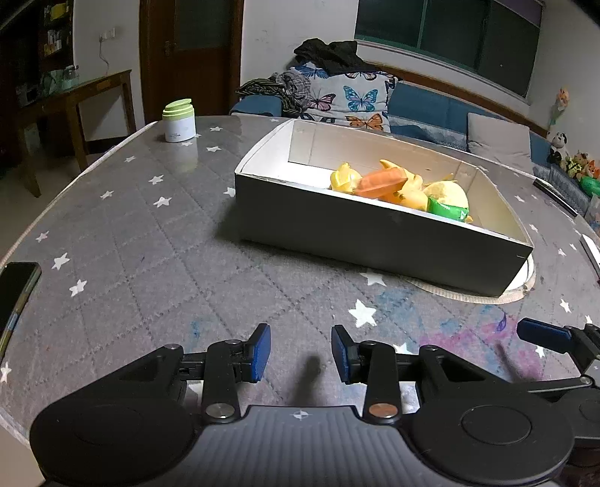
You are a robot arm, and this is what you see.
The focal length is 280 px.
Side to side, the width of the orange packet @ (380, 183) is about 2.6 cm.
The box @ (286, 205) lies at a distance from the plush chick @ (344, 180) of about 10.2 cm.
